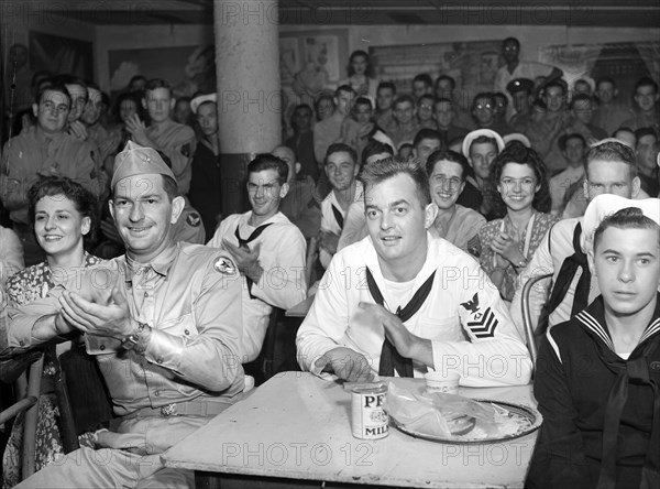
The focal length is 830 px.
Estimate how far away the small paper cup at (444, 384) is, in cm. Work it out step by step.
Opposite edges: (425, 381), (459, 383)
True size ≈ 9.0 cm
Size in pixels = sqrt((459 - 425)^2 + (383 - 381)^2) = 34 px
Distance from the camera = focal length * true size / size in pixels = 830 * 9.0 / 34 = 219.7 cm
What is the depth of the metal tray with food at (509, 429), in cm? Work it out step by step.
Opposite edges: (398, 430), (540, 416)
True size ≈ 35.5 cm
Size in pixels = sqrt((540 - 398)^2 + (430 - 416)^2) = 143 px
Distance from the camera = focal length * true size / size in pixels = 830 * 35.5 / 143 = 206.0 cm
